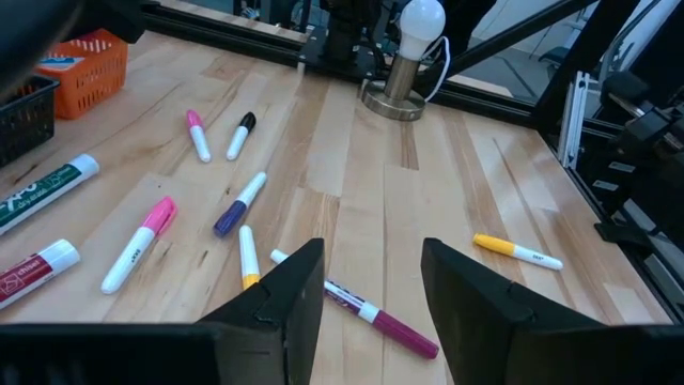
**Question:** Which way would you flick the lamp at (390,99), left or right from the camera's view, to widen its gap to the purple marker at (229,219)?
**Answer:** Right

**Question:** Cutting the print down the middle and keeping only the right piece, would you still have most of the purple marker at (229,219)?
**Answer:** No

